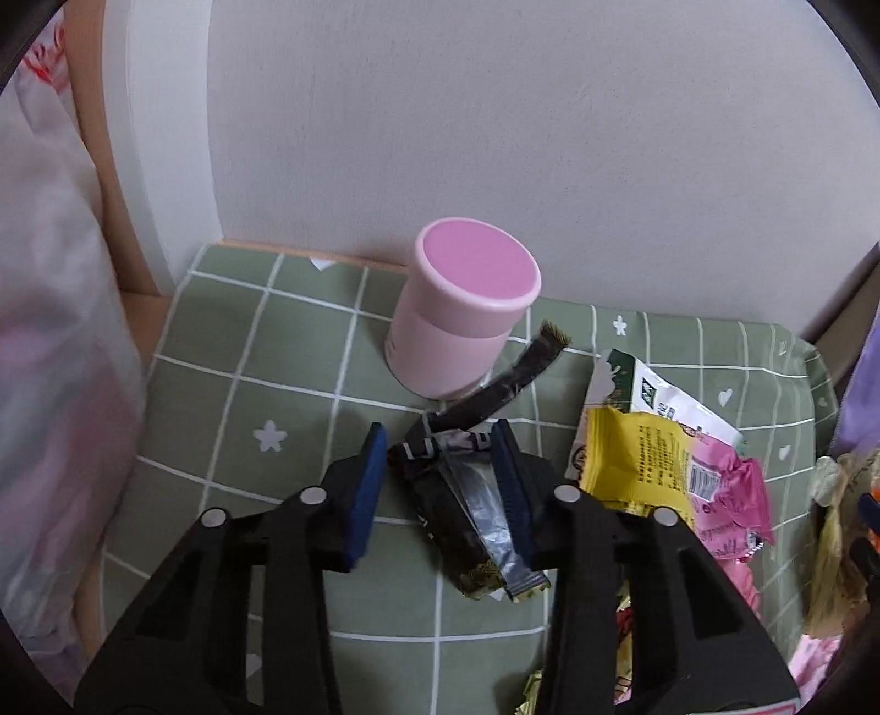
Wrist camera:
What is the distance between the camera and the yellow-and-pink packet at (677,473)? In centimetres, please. 11.1 centimetres
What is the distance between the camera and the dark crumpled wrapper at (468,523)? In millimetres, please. 107 millimetres
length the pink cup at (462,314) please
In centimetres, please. 7.9 centimetres
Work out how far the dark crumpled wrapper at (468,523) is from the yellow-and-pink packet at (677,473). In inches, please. 3.7 inches
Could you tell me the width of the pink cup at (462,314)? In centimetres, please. 4.4 centimetres
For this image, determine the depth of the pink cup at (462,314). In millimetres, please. 112 millimetres
